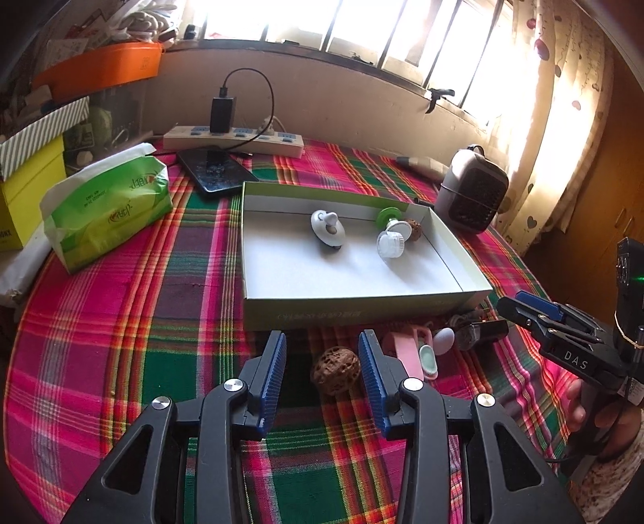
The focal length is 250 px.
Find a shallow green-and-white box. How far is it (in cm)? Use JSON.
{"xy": [354, 308], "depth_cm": 16.7}
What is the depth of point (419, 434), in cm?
5.4
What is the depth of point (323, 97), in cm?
46.5
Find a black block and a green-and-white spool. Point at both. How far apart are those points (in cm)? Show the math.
Black block: at (483, 333), depth ≈ 18.3 cm
Green-and-white spool: at (389, 217), depth ≈ 27.6 cm
Difference in the image plane ≈ 13.6 cm
Depth difference = 27.6 - 18.3 = 9.3 cm
Total distance = √(difference in the image plane² + depth difference²) = √(13.6² + 9.3²) = 16.5 cm
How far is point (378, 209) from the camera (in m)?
0.289
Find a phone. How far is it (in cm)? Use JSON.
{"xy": [217, 171], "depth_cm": 28.3}
